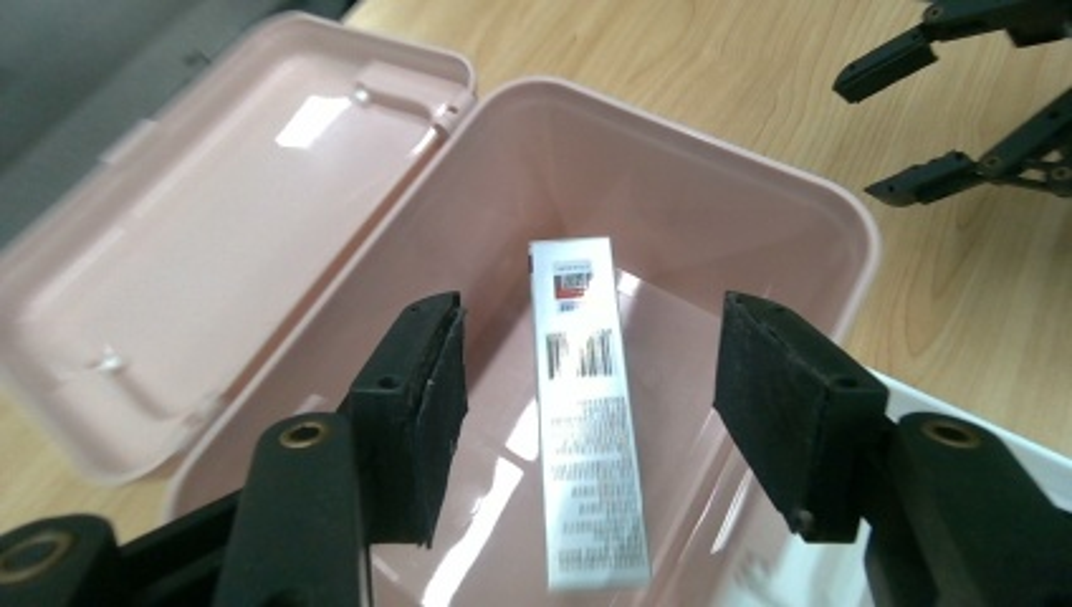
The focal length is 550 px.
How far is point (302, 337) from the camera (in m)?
0.191
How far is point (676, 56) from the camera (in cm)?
39.0
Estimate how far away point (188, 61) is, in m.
1.310
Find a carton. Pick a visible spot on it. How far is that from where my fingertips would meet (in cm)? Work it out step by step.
Where the fingertips would meet: pixel (583, 340), depth ≈ 11.4 cm
Carton: pixel (585, 405), depth ≈ 20.6 cm
Ahead = object depth − fingertip depth = 20.6 − 11.4 = 9.2 cm
Right of the fingertips ≈ 0.9 cm
Down from the fingertips ≈ 3.1 cm
Straight-line distance = √(ahead² + right² + down²) = √(9.2² + 0.9² + 3.1²) = 9.7 cm
